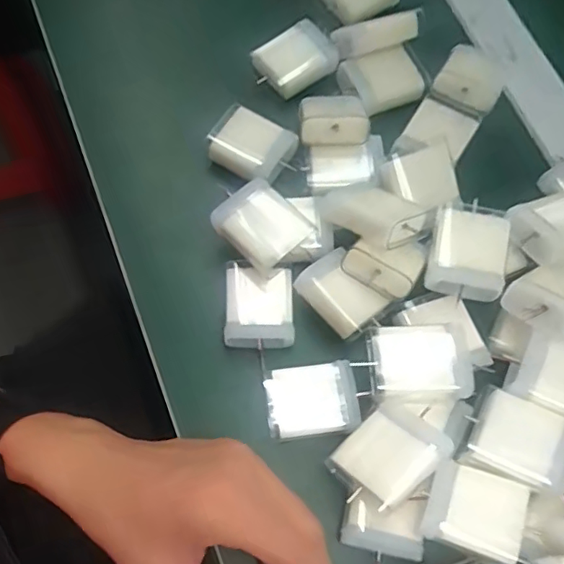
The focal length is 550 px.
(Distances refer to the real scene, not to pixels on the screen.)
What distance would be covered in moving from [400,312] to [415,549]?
0.13 meters

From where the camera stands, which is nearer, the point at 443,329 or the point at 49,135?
the point at 443,329

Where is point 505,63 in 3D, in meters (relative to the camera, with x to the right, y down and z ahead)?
(0.153, -0.149, 0.439)

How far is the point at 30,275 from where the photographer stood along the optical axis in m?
1.45

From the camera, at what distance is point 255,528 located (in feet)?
0.74

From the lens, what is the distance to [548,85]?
1.413 ft

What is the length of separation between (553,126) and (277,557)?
0.34m

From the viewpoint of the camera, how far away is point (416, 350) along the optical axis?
1.051 ft

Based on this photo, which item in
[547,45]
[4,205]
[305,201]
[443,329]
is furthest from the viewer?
[4,205]

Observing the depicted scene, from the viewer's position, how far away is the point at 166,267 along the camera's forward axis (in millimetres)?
401

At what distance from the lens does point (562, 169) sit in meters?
0.39

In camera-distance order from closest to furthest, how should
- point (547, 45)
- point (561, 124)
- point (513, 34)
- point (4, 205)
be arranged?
1. point (561, 124)
2. point (513, 34)
3. point (547, 45)
4. point (4, 205)

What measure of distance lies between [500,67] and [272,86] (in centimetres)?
15.8

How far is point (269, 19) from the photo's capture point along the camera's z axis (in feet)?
1.72

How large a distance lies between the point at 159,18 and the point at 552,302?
1.307 ft

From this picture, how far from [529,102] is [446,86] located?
6.2 centimetres

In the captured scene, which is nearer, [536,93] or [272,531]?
[272,531]

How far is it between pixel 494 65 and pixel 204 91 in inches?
10.51

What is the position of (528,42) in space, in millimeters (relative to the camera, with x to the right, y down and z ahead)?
(176, -170, 461)

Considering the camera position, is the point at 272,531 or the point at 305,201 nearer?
the point at 272,531

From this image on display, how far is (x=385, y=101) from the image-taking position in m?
0.41

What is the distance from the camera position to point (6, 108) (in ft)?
3.38

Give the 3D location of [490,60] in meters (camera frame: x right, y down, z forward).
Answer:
(0.141, -0.150, 0.434)
